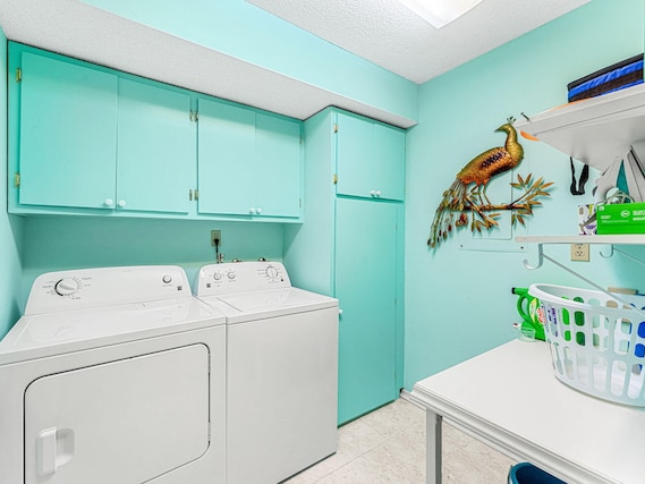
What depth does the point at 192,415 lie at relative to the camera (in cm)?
136

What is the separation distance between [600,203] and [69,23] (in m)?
2.20

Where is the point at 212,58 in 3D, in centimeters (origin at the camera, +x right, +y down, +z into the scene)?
(-57, -94, 149)

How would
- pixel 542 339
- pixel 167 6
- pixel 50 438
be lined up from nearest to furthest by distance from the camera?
pixel 50 438
pixel 167 6
pixel 542 339

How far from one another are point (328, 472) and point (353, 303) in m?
1.02

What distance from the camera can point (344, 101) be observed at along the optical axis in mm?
2013

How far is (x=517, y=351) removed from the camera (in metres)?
1.39

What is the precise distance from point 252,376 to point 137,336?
60 centimetres

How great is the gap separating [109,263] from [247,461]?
139 cm

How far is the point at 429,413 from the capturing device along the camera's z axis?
39.1 inches

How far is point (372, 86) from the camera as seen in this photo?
6.88 ft

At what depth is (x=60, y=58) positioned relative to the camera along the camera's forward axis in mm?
1411

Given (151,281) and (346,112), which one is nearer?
(151,281)

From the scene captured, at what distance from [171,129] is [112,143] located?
1.07ft

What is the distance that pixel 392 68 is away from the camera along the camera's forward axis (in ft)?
7.18

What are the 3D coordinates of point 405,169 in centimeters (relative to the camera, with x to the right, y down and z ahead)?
(69, -61, 255)

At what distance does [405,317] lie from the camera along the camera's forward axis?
255cm

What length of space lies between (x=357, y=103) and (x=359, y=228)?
87 cm

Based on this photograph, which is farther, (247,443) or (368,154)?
(368,154)

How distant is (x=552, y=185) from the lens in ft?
5.79

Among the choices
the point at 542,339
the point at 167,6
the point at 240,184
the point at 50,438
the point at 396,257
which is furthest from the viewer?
the point at 396,257

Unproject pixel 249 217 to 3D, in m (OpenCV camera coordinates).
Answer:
(-0.52, -0.18, 2.08)
